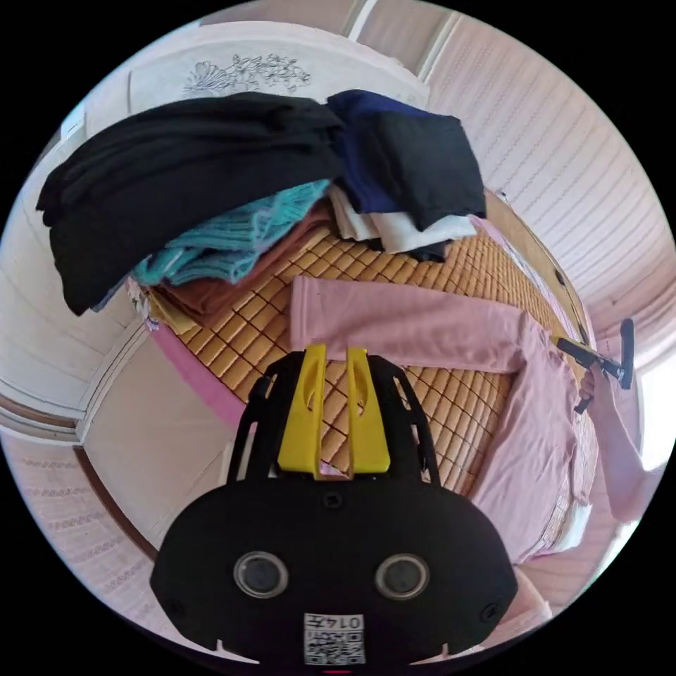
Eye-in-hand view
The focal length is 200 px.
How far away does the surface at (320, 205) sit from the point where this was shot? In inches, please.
About 13.4 inches
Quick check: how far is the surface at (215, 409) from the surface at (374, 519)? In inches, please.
About 12.0 inches
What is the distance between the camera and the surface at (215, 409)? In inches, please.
About 10.3 inches
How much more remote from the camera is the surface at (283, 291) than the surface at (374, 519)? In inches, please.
About 12.1 inches
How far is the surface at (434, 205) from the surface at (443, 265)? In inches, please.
About 9.3 inches
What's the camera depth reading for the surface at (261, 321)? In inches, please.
About 12.6 inches
